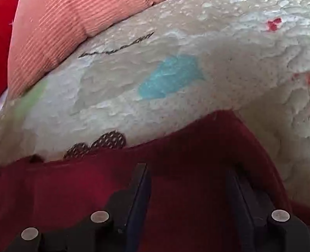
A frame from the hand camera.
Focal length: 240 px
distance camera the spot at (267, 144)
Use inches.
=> ~5.0 in.
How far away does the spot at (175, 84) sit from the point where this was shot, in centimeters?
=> ~19.7 cm.
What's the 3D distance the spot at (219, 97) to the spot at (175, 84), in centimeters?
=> ~4.5 cm.
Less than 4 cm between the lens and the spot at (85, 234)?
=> No.
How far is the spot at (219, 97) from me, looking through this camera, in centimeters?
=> ~16.5 cm.
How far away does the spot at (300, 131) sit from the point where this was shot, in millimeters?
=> ~120 mm.
